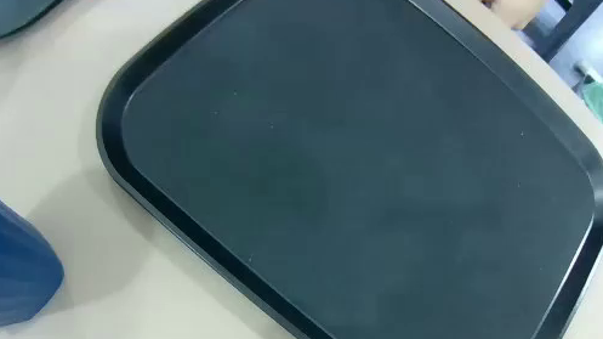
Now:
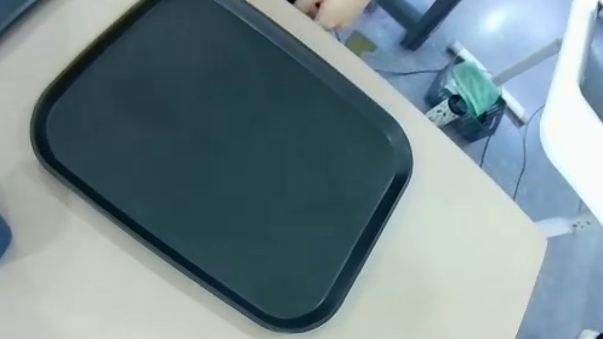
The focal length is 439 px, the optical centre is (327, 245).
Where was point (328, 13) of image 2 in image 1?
[505, 8]
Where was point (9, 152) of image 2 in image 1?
[65, 154]
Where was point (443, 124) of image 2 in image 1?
hidden
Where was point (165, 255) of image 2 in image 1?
[291, 329]
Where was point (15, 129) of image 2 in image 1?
[76, 122]
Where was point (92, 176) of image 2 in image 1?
[186, 199]
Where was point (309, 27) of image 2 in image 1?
[485, 16]
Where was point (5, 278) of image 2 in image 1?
[50, 335]
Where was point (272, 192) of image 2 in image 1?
[447, 240]
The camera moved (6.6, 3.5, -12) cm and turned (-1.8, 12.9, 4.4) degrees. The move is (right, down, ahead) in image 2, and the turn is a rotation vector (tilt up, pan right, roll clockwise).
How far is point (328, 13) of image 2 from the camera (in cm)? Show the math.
In image 1: (505, 8)
Lens distortion: too large to triangulate
Estimated depth ≈ 48.8 cm
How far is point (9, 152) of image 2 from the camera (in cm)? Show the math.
In image 1: (65, 154)
Lens distortion: too large to triangulate
Estimated depth ≈ 31.9 cm
